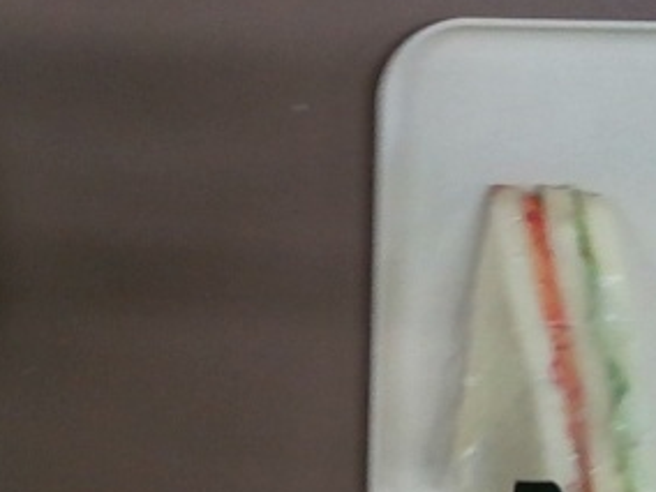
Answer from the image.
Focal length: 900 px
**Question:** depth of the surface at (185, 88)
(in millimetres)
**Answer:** Depth: 376 millimetres.

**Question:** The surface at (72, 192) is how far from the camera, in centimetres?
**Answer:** 39 centimetres from the camera.

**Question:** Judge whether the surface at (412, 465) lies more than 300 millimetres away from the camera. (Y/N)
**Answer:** Y

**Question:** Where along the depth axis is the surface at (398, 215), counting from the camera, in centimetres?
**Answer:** Roughly 38 centimetres.

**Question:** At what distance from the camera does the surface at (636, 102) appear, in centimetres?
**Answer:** I'd say 37 centimetres.

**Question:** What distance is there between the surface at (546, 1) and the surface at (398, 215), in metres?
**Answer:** roughly 0.11 metres

